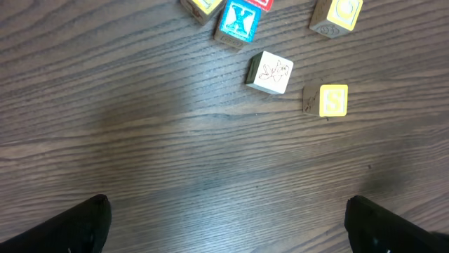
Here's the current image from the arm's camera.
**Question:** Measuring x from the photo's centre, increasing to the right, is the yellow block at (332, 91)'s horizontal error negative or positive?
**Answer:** positive

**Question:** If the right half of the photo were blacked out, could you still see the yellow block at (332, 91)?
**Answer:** no

